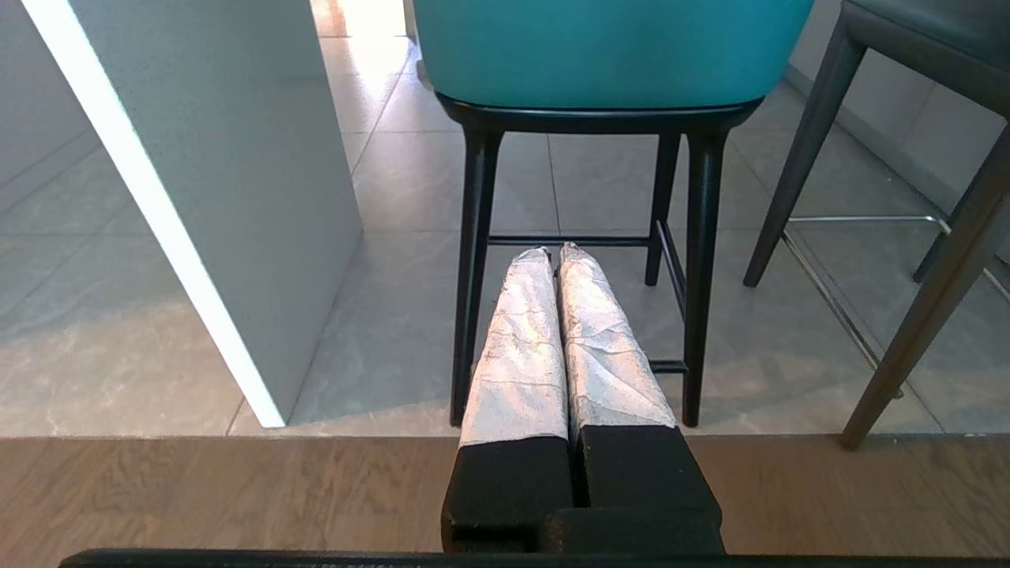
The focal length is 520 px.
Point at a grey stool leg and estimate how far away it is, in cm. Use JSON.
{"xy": [847, 52], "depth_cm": 83.0}
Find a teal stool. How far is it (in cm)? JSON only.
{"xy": [660, 68], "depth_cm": 48.7}
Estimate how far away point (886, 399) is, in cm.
77.2
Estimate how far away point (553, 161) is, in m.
1.65
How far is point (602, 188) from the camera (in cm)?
151.4
